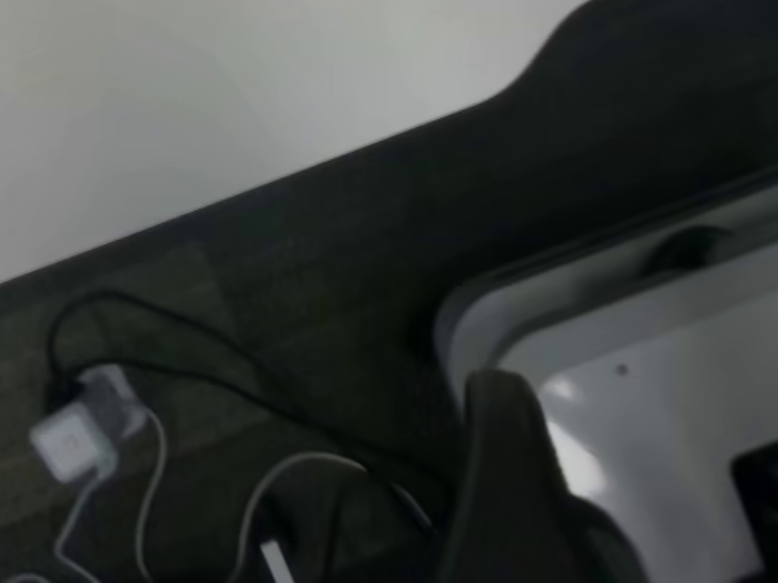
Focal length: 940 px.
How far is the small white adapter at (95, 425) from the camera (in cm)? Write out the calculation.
True size ≈ 14.6 cm
Edge pixels: (51, 473), (130, 389)
Size in the image = sqrt((130 - 51)^2 + (473 - 389)^2) = 115 px
Distance from the camera = focal length * true size / size in the image = 940 * 14.6 / 115 = 119.3 cm
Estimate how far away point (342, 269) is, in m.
1.268
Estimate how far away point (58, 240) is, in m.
0.421
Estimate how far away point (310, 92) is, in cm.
41.8
